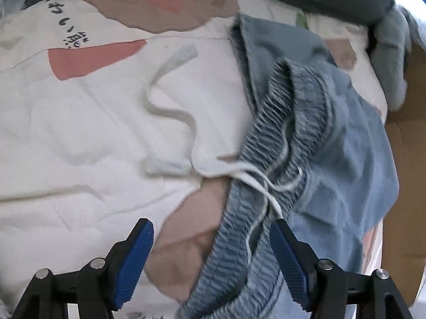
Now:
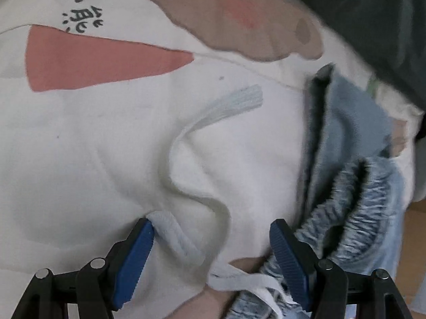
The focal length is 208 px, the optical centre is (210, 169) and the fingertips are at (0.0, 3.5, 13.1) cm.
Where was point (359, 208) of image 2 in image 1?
[297, 94]
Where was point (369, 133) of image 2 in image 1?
[295, 49]
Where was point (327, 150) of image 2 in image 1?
[259, 68]
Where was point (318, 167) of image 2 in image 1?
[254, 79]
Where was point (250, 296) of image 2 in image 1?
[240, 185]
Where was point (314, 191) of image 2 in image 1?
[258, 95]
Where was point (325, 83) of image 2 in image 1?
[239, 26]
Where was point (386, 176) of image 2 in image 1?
[317, 70]
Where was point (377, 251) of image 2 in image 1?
[337, 129]
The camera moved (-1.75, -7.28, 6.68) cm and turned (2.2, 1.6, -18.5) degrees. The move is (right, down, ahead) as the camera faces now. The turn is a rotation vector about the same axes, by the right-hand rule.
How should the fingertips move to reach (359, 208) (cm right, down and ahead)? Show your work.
In image 1: (297, 94)
Lens distortion: too large to triangulate
Depth ≈ 13.6 cm
Right of the camera ≈ 12.2 cm
Down from the camera ≈ 3.2 cm
From the fingertips = (right, down, depth) - fingertips = (12.2, 3.2, 13.6) - (0.0, 3.5, 13.1) = (12.2, -0.3, 0.5) cm
Between the fingers? no
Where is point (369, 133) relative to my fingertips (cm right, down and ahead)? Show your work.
In image 1: (295, 49)
Lens distortion: too large to triangulate
Depth ≈ 17.0 cm
Right of the camera ≈ 16.8 cm
Down from the camera ≈ -3.8 cm
From the fingertips = (right, down, depth) - fingertips = (16.8, -3.8, 17.0) - (0.0, 3.5, 13.1) = (16.8, -7.3, 3.9) cm
Between the fingers? no
